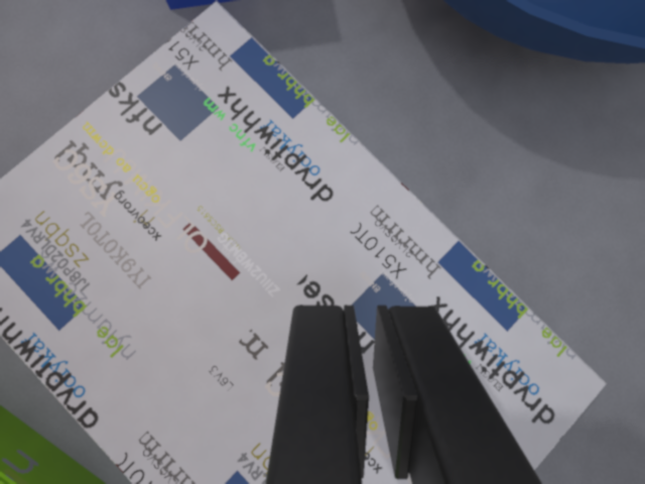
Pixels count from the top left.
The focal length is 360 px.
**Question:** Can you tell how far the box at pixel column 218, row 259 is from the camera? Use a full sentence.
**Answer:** From where the picture was taken, the box at pixel column 218, row 259 is about 0.109m away.

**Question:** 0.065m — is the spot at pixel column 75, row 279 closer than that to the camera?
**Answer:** Nope.

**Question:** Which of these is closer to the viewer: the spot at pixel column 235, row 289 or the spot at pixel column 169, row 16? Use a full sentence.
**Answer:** Between the spot at pixel column 235, row 289 and the spot at pixel column 169, row 16, the one that comes first in depth is the spot at pixel column 235, row 289.

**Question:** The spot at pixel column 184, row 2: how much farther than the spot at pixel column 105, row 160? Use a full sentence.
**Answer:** With the spot at pixel column 105, row 160 set to zero depth, the spot at pixel column 184, row 2 sits at 0.028m.

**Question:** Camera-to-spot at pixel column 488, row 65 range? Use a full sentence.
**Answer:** The spot at pixel column 488, row 65 has a depth from the camera of 0.144m.

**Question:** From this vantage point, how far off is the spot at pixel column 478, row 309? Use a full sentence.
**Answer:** The spot at pixel column 478, row 309 appears at a camera distance of 0.111m.

